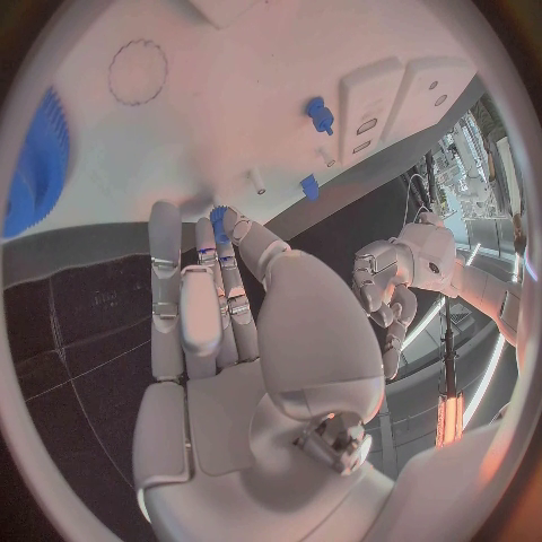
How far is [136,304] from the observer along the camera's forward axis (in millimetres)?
449

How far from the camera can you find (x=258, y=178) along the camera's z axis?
12.1 centimetres

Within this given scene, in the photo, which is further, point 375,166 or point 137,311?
point 137,311

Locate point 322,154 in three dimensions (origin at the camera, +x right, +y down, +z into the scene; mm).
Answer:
(58, -95, 132)

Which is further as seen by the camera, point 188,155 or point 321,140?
point 321,140

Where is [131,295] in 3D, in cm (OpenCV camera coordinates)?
(-50.7, 7.6, 44.0)

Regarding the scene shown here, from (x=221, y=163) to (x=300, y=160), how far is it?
85 millimetres

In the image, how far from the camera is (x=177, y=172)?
0.081 metres

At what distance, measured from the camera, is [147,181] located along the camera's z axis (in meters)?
0.070

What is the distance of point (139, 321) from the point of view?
0.450 m

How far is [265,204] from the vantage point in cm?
20.7

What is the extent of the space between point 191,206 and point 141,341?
1.920 feet

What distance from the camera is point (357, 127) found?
0.099m

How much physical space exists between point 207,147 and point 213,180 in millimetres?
32

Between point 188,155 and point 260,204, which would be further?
point 260,204

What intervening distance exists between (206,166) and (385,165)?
374mm

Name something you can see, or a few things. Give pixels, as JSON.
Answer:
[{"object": "large blue gear", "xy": [35, 164]}]

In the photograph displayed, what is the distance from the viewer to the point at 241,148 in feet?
0.300
